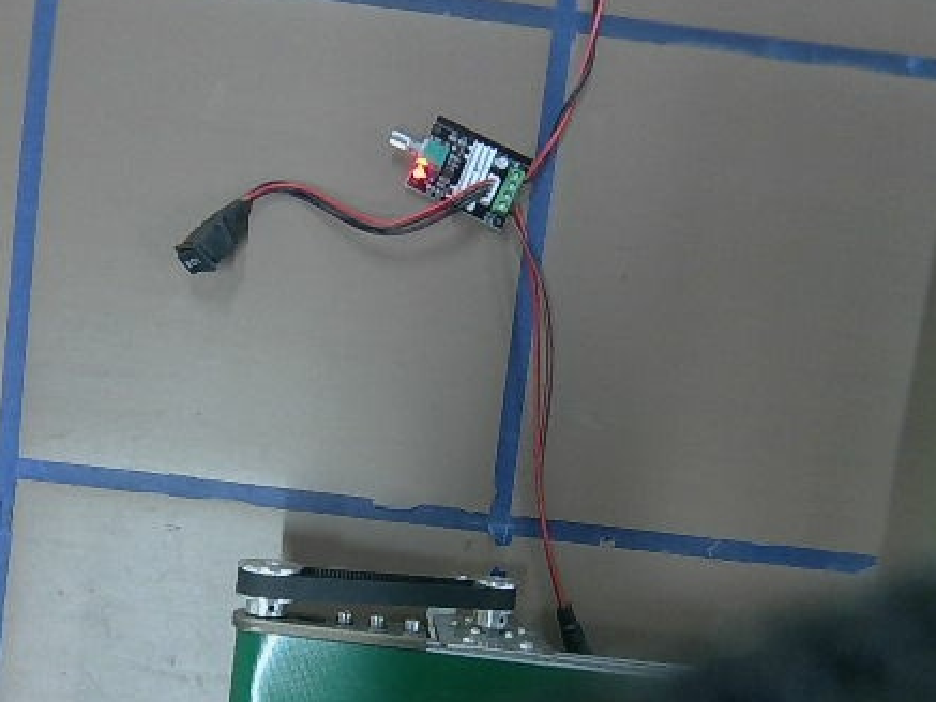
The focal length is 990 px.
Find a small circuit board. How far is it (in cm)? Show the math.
Position in the image: (453, 157)
Edges: (413, 146), (518, 196)
Apparent size = sqrt((518 - 413)**2 + (196 - 146)**2) = 116 px
Actual size ~ 5.4 cm
Distance = focal length * actual size / apparent size = 990 * 5.4 / 116 = 46.1 cm
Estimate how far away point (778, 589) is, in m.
0.484
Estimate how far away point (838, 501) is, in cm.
48.1
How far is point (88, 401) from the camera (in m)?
0.472
